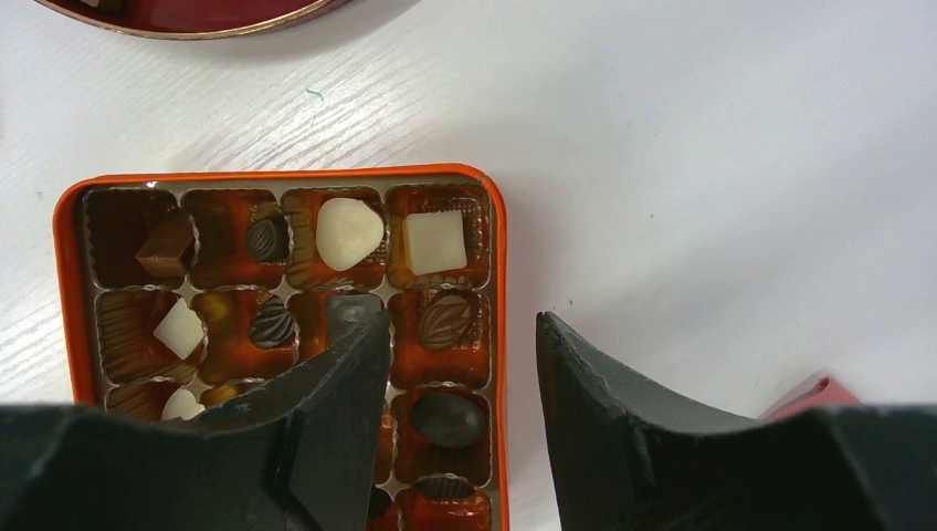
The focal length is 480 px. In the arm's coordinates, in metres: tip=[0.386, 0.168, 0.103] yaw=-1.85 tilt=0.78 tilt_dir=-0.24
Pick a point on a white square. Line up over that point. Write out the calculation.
White square: pixel (434, 237)
Spot straight below the gripper: (468, 287)
Error right in the image ≈ -0.015 m
Error up in the image ≈ 0.023 m
Image right, in the arm's axes = (cos(yaw), sin(yaw)) = (cos(-1.85), sin(-1.85)) = (-0.276, -0.961)
Image up, in the arm's axes = (-sin(yaw), cos(yaw)) = (0.961, -0.276)
Move = error right * image right + error up * image up = -0.015 * (-0.276, -0.961) + 0.023 * (0.961, -0.276) = (0.026, 0.008) m
Target = tip + move = (0.386, 0.168) + (0.026, 0.008) = (0.412, 0.176) m
Distance to move = sqrt(0.026^2 + 0.008^2) = 0.027 m
Lined up already (within 0.02 m)? 0.027 >= 0.02, so no
